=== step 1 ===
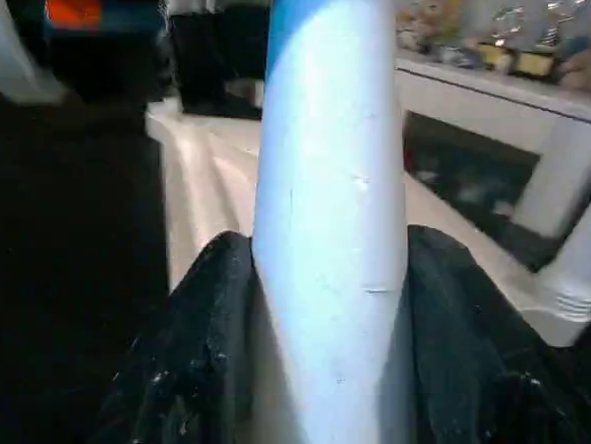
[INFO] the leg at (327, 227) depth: 9.5 centimetres
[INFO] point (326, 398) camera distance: 8.6 centimetres
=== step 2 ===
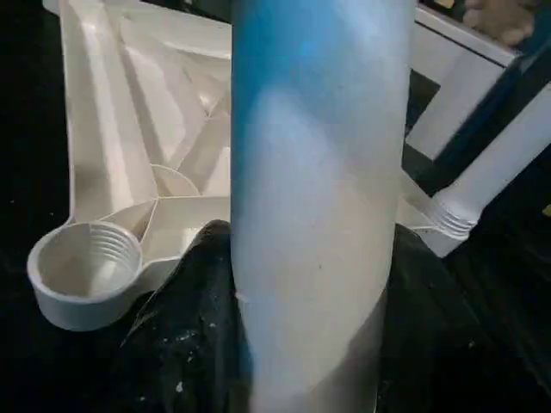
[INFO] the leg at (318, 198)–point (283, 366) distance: 4.4 centimetres
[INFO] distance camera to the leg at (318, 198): 7.6 centimetres
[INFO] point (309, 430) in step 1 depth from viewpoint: 8.6 centimetres
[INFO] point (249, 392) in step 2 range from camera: 8.9 centimetres
